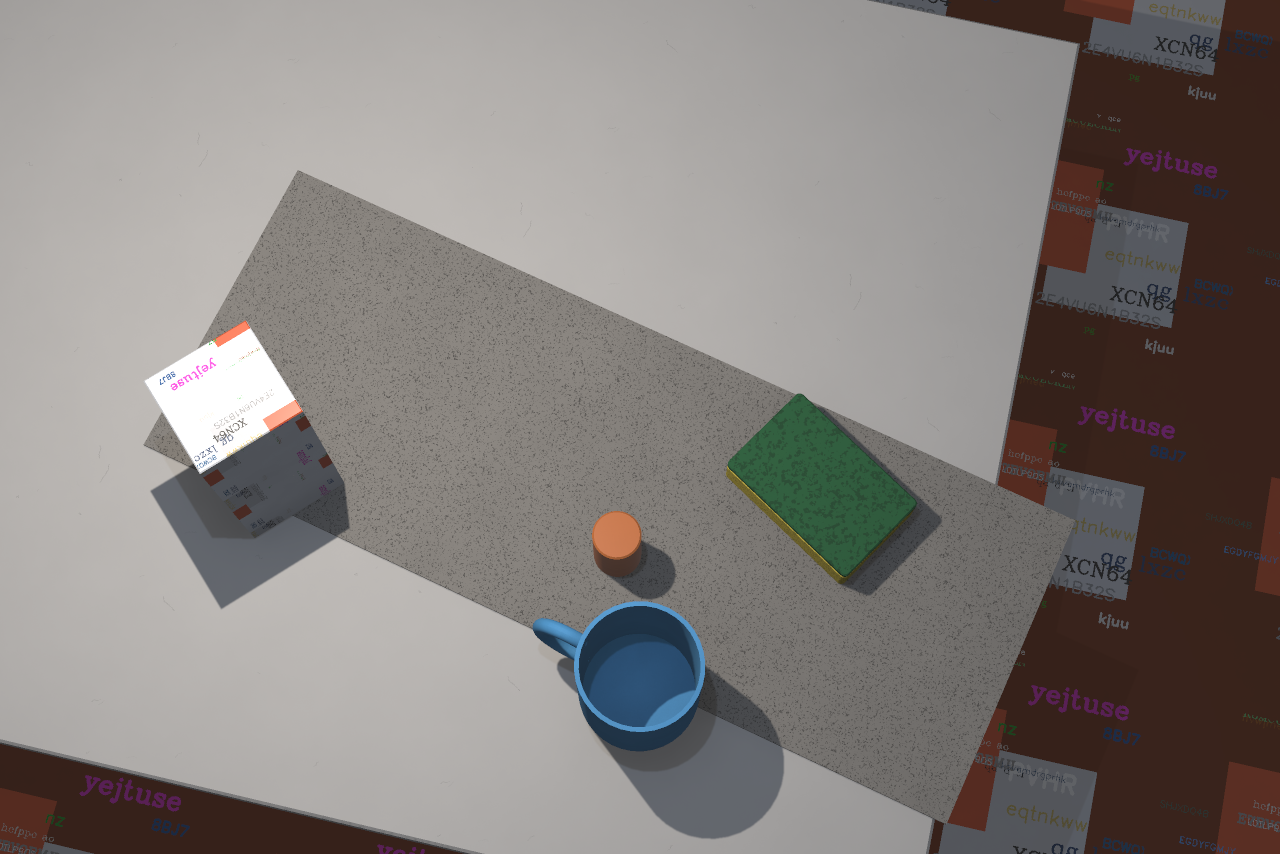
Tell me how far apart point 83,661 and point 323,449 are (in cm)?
23.5

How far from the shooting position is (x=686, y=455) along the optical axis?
139.7 centimetres

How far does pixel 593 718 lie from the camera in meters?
1.269

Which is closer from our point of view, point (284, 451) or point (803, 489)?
point (284, 451)

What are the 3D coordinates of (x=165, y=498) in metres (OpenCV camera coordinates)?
(-0.334, 0.050, 1.389)

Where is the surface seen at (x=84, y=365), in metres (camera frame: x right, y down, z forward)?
(-0.398, -0.044, 1.415)

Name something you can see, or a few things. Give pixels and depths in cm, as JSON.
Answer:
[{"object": "sponge", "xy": [820, 488], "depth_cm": 135.8}, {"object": "box", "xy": [244, 430], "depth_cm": 121.1}]

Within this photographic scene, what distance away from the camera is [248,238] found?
144.2 cm

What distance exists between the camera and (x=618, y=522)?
1.321 meters

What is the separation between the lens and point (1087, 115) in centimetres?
230.4

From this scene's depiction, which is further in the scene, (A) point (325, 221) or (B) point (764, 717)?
(A) point (325, 221)

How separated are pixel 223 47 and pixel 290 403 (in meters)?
0.393

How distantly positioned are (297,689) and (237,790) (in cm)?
7.8

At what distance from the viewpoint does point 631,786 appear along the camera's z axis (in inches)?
52.62

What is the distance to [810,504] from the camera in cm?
135.5

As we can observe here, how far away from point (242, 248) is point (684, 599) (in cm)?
41.2

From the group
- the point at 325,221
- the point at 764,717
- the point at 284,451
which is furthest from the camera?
the point at 325,221

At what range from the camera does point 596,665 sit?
1352 mm
